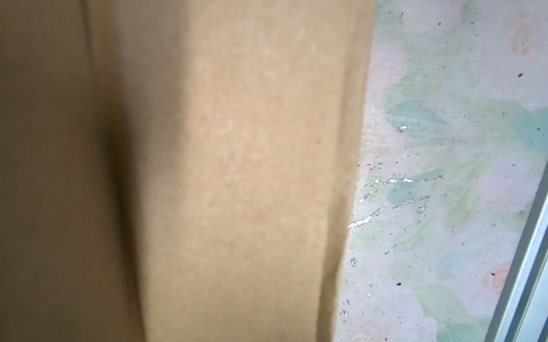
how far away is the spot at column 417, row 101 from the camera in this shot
8.8 inches

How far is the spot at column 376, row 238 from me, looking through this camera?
9.4 inches

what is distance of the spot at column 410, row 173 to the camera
9.2 inches

